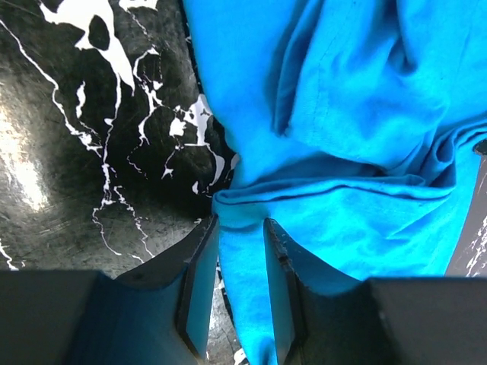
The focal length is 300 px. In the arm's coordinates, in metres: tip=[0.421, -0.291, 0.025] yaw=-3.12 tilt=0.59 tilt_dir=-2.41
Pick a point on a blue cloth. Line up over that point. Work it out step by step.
Blue cloth: at (348, 103)
Spot straight below the gripper: (240, 223)
Offset right in the image: about 0.049 m
Offset up in the image: about 0.058 m
Image right, in the arm's axes = (cos(yaw), sin(yaw)) = (cos(-3.12), sin(-3.12)) = (-1.000, -0.022)
Image up, in the arm's axes = (-sin(yaw), cos(yaw)) = (0.022, -1.000)
Move = offset right * image right + offset up * image up = 0.049 * (-1.000, -0.022) + 0.058 * (0.022, -1.000) = (-0.048, -0.059) m
Target = tip + move = (0.421, -0.291) + (-0.048, -0.059) = (0.373, -0.350) m
Distance to move = sqrt((-0.048)^2 + (-0.059)^2) = 0.076 m
Lined up before moving (within 0.02 m)? 0.076 >= 0.02, so no
